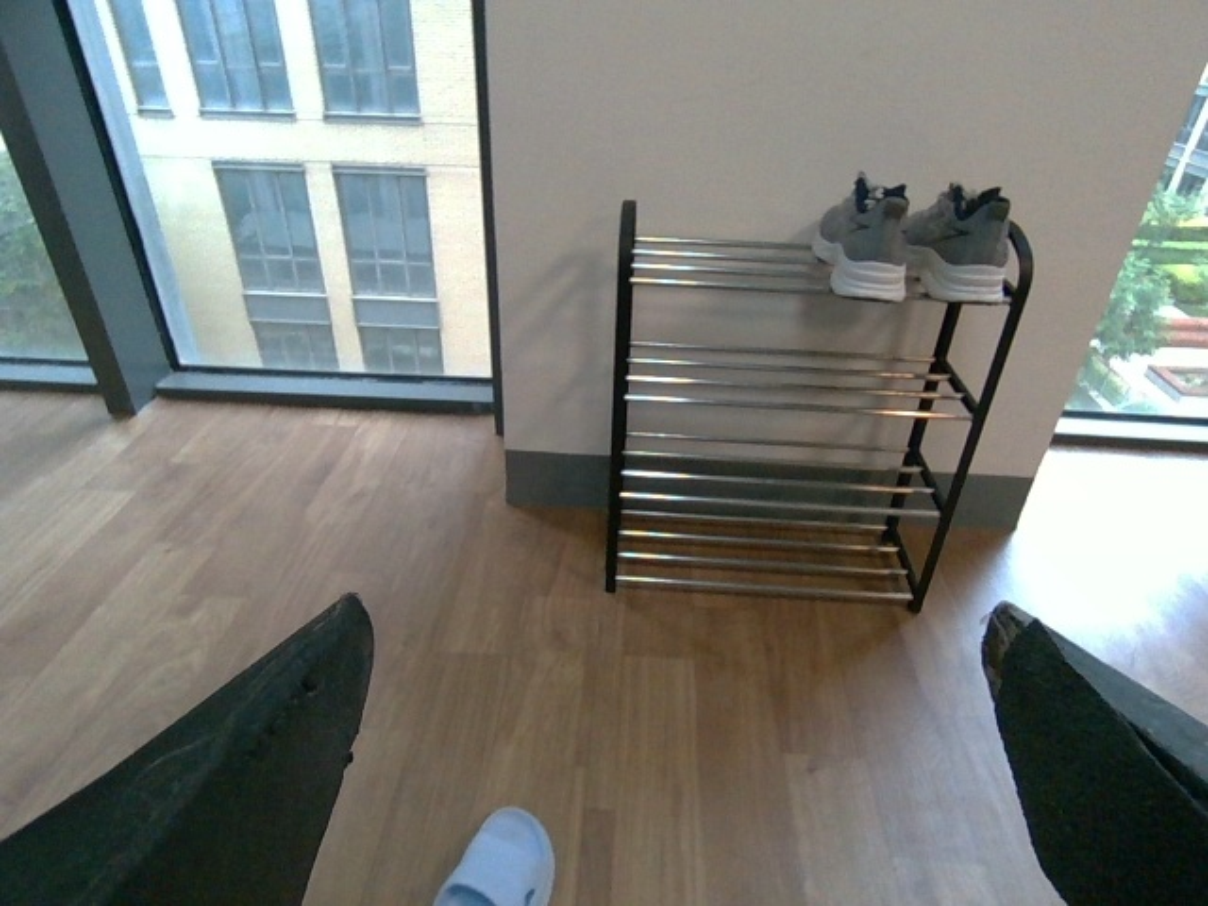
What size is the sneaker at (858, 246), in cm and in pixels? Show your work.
Real size ≈ 13.7 cm
Edges: (858, 296), (860, 173)
Apparent size = √((860 − 858)² + (296 − 173)²) = 123 px
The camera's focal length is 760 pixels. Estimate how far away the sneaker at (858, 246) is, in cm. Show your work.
Depth = focal length × real size ÷ apparent size = 760 × 13.7 ÷ 123 = 84.7 cm
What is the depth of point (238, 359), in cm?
182.4
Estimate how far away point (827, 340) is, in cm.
114.5
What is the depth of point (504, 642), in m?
1.001
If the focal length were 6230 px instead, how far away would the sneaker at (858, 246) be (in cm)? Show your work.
Depth = focal length × real size ÷ apparent size = 6230 × 13.7 ÷ 123 = 693.9 cm
